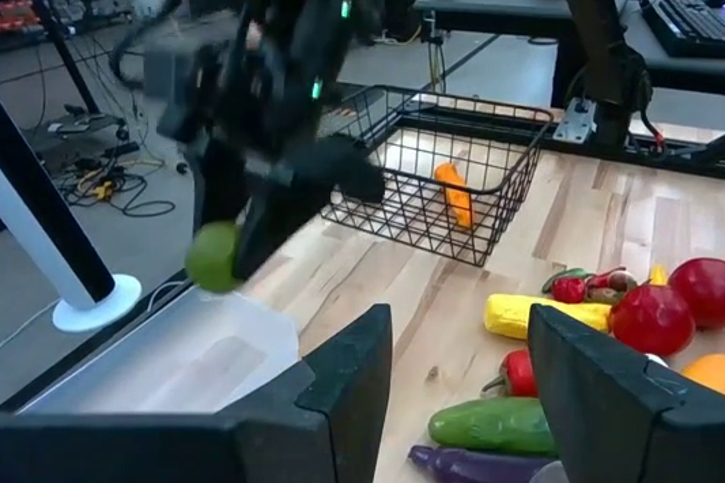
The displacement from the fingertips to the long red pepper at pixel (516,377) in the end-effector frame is 68 millimeters to the right, 174 millimeters down and 211 millimeters forward.
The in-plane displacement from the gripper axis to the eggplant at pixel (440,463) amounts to 3 millimeters to the right and 203 millimeters down.
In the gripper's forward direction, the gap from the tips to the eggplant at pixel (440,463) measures 149 millimeters.
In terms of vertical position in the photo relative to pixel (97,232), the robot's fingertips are further down.
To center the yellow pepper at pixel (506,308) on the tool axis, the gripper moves 70 millimeters to the right and 144 millimeters down.
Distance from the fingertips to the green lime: 225 millimeters.
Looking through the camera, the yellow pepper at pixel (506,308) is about 418 millimeters away.
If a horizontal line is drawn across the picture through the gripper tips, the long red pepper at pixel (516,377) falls below it.
